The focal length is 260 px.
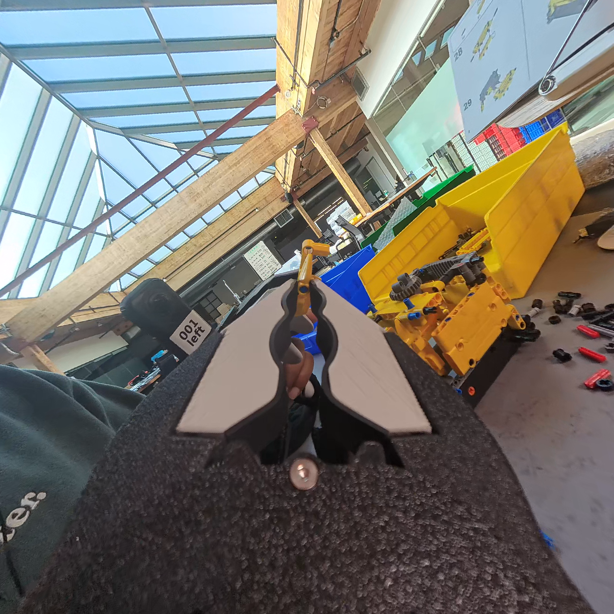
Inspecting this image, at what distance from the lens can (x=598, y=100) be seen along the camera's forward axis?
3327 millimetres

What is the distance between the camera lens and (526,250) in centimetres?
28.0

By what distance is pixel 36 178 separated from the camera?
435.8 centimetres

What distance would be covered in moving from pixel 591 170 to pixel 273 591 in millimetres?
573

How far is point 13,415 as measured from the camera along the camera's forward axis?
0.237 meters

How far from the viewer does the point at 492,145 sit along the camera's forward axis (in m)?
4.044

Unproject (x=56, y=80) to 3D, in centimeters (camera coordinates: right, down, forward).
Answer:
(-362.6, -327.5, 372.3)

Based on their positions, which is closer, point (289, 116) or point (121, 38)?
point (121, 38)

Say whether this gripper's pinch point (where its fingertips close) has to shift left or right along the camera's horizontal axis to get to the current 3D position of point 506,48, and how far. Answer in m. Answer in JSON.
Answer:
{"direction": "right", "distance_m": 0.198}

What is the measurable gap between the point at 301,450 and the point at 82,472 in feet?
0.657

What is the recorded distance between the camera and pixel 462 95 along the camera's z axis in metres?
0.324

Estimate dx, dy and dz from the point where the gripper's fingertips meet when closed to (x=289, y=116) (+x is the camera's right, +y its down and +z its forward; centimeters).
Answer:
(-34.2, -365.4, 481.8)

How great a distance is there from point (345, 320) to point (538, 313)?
0.819 ft

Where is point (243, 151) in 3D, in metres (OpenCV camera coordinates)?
(-1.215, -2.984, 4.930)

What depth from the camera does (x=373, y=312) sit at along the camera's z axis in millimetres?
241

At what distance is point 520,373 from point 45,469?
15.30 inches

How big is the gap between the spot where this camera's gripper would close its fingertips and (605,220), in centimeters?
34.7

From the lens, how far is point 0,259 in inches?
176.57

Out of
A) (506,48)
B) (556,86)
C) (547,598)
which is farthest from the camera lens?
(506,48)

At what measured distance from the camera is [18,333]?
455.8 cm

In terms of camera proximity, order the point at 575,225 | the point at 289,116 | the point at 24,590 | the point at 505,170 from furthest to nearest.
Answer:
the point at 289,116 → the point at 505,170 → the point at 575,225 → the point at 24,590

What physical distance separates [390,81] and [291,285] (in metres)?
5.708

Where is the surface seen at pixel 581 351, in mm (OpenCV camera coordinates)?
(197, 32, 184)

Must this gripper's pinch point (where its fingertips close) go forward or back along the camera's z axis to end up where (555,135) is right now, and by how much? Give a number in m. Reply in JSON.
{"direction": "forward", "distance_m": 0.182}

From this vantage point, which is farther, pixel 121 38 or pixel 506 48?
pixel 121 38

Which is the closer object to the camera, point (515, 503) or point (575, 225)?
point (515, 503)

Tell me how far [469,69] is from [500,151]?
16.775 feet
